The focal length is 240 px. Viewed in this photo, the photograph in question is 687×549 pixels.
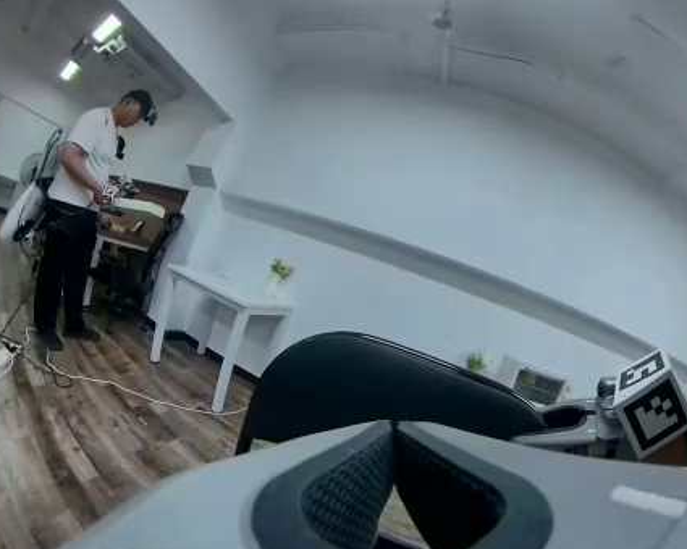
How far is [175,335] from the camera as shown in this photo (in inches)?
89.69

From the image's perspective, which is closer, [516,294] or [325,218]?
[516,294]

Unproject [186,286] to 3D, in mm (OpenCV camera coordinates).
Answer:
(-1616, 93, 2384)

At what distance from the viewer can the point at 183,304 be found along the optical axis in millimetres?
2365

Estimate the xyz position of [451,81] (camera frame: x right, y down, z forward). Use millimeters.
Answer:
(923, -1868, 1870)

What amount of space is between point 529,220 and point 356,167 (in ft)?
4.672

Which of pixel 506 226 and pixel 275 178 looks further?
pixel 275 178

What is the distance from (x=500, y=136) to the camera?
166.4 cm

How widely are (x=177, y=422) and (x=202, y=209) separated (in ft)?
6.240

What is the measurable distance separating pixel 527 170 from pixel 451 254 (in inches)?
38.92

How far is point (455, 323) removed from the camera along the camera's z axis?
64.16 inches

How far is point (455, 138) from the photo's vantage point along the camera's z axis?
1.769 m

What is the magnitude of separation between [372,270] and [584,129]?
2.402m

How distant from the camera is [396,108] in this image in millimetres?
1967

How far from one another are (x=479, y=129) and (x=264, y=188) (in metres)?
1.920

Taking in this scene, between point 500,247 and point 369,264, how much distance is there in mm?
995

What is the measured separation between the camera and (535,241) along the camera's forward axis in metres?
1.453

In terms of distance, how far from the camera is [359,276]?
75.01 inches

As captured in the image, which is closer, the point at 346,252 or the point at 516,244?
the point at 516,244

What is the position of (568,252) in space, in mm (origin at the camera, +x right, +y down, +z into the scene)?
(1652, -216, 1361)

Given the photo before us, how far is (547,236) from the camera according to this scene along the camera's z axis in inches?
56.35
